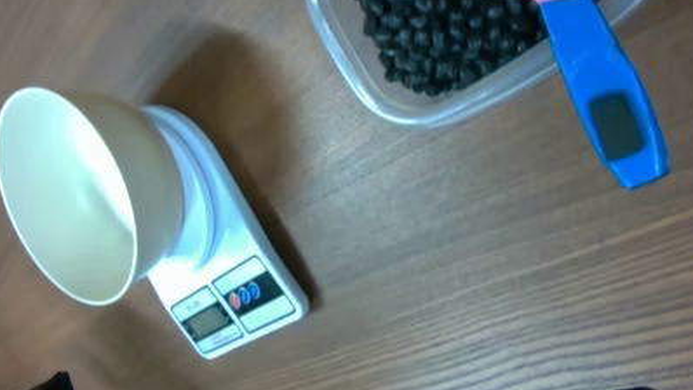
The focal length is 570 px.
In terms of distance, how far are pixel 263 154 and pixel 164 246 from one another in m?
0.101

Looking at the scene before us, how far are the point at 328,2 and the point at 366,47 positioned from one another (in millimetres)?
30

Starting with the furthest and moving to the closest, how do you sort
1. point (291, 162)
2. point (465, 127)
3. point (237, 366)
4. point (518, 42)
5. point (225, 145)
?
point (237, 366), point (225, 145), point (291, 162), point (465, 127), point (518, 42)

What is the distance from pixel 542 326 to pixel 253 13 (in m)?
0.287

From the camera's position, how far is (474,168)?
1.134 ft

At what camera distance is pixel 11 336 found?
0.782 m

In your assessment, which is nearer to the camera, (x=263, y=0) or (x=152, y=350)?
(x=263, y=0)

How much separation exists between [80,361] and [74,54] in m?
0.383

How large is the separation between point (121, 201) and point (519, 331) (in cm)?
33.6

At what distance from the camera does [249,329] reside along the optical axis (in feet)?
1.561

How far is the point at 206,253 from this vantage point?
45.4 cm

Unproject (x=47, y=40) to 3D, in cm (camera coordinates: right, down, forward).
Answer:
(-28.4, -14.6, 53.8)

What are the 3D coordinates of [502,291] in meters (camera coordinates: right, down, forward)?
(0.100, 0.062, 0.359)

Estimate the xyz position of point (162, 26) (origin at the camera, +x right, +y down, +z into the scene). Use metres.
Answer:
(-0.146, -0.134, 0.452)

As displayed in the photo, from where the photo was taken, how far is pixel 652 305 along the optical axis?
1.023 ft

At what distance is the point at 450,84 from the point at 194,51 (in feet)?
0.782

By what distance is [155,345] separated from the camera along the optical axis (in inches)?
23.31

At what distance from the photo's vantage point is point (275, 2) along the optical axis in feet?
1.274

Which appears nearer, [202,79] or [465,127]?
[465,127]

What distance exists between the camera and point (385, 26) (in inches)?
11.27

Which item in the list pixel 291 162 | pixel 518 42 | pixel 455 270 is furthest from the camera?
pixel 291 162

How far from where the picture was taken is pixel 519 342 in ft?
1.188

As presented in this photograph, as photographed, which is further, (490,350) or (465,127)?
(490,350)
